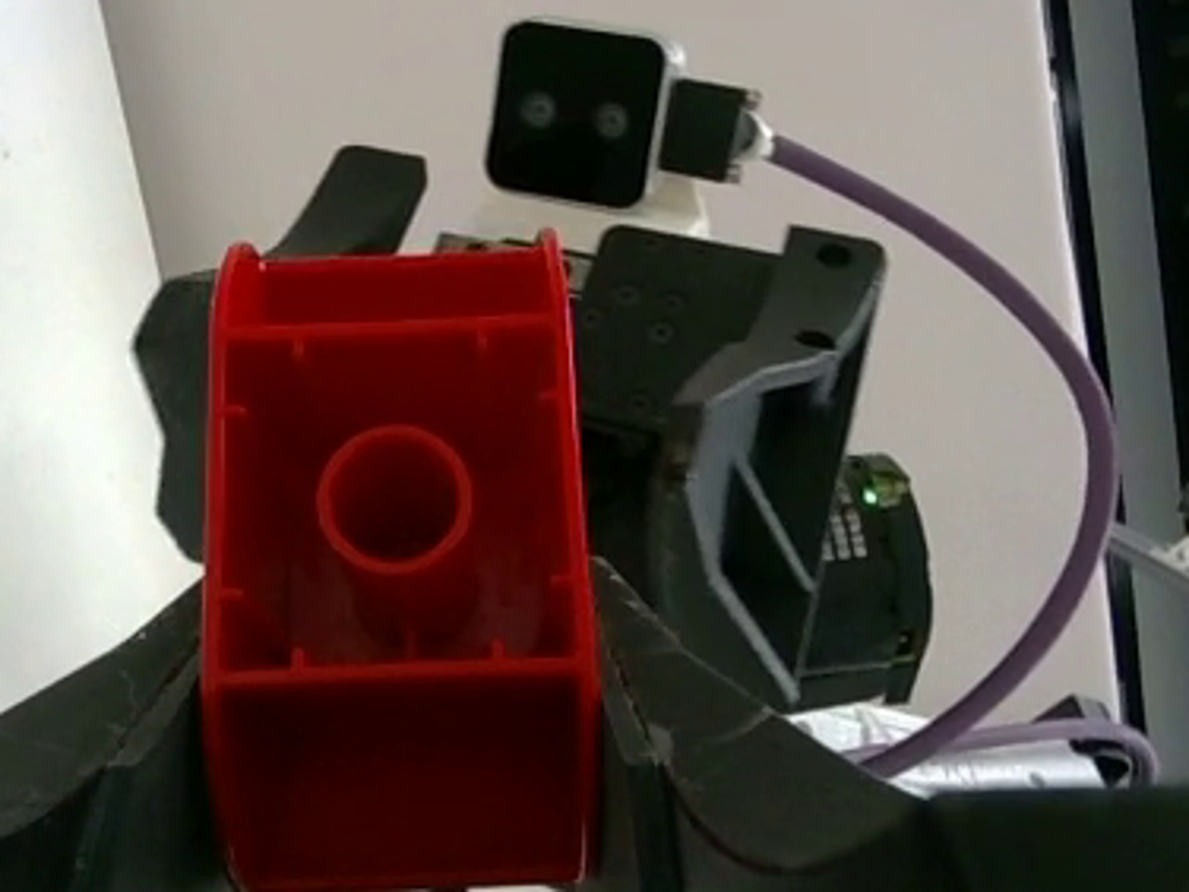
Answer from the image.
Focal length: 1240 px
How far does the camera sit from the red lego at [400, 669]? (in millimeters)
=> 104
Please work out how wide the red lego at [400, 669] is. (in millimeters)
=> 33
The red lego at [400, 669] — how long is it? (in millimeters)
=> 62
